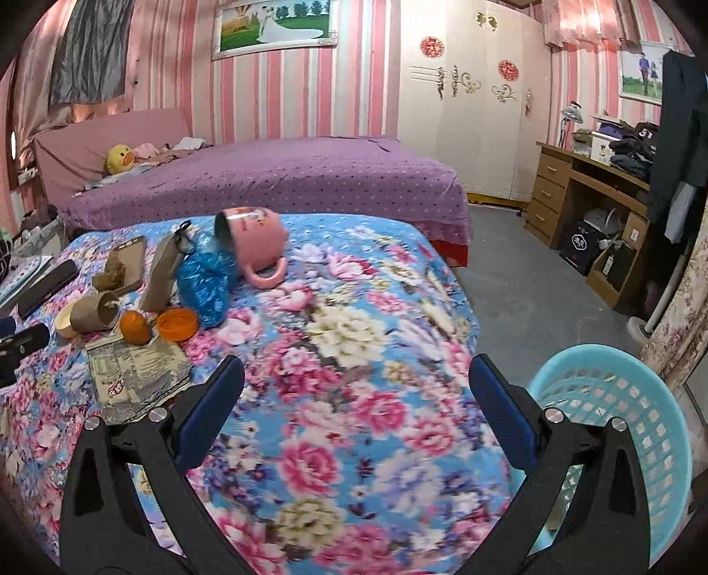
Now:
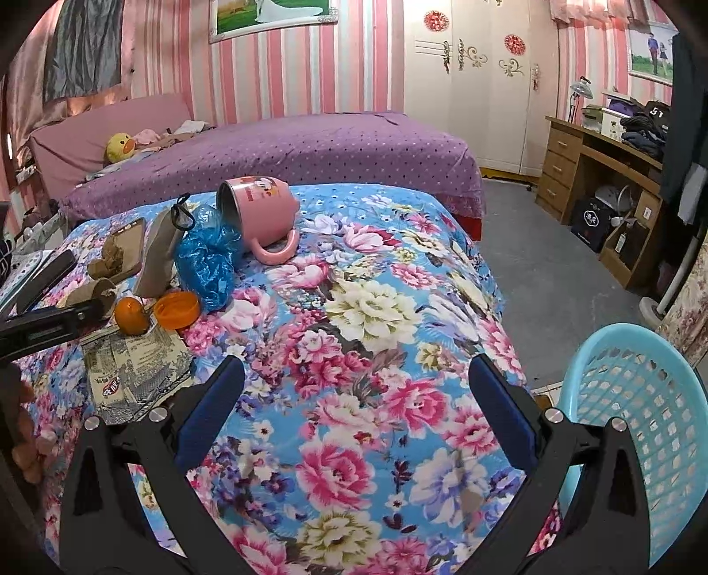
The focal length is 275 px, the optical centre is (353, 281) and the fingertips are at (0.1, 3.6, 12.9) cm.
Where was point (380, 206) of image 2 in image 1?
[362, 237]
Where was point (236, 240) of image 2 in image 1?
[232, 266]
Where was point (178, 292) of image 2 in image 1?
[178, 308]
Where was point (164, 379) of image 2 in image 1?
[165, 383]
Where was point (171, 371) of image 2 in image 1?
[172, 377]
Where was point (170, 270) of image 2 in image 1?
[171, 289]
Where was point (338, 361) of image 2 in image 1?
[316, 374]
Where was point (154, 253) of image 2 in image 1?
[158, 273]
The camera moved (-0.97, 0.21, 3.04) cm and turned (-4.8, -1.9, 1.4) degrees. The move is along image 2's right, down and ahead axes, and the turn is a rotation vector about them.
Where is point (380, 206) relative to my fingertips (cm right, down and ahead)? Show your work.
Match in image 1: (362, 237)
Lens distortion: small
Corrected for the turn = (362, 237) rotated by (4.8, 1.9, -1.4) degrees = (370, 213)
Shift in x = 370 − 380 = -10 px
Pixels from centre = 370 − 353 = 17 px
Depth = (focal length × move right − pixels from centre × move ahead) ÷ shift = (275 × (-0.97) − 17 × 3.04) ÷ (-10) = (-266.75 − 51.68) ÷ (-10) = -318.43 ÷ (-10) = 31.8 cm
Right of the camera ≈ 3.3 cm
Down from the camera ≈ -9.0 cm
Offset = (right, down, depth) − fingertips = (3.3, -9.0, 31.8) − (0.1, 3.6, 12.9) = (3.2, -12.6, 18.9) cm
Would the fingertips close on that exact spot? no
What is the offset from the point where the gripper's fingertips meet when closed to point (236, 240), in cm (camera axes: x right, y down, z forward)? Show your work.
Match in image 1: (232, 266)
Lens distortion: small
Corrected for the turn = (232, 266) rotated by (4.8, 1.9, -1.4) degrees = (241, 246)
Shift in y = 246 − 240 = 6 px, too small to triangulate
Depth by eye ≈ 22.3 cm
Right of the camera ≈ -10.2 cm
Down from the camera ≈ -3.6 cm
Offset = (right, down, depth) − fingertips = (-10.2, -3.6, 22.3) − (0.1, 3.6, 12.9) = (-10.3, -7.2, 9.4) cm
Would the fingertips close on that exact spot? no
